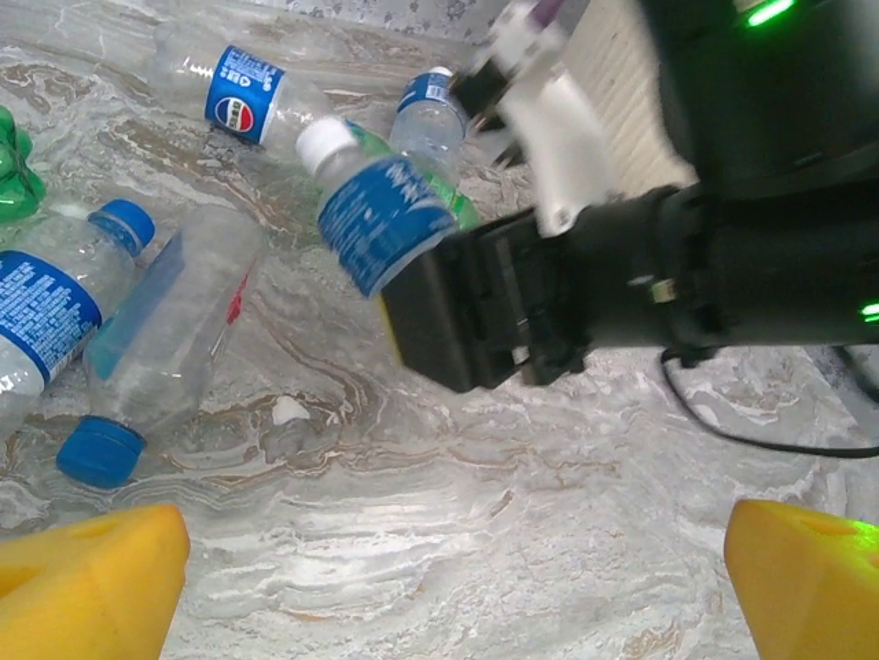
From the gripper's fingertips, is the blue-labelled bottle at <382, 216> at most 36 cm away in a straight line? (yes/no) Yes.
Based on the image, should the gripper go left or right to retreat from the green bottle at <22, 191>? right
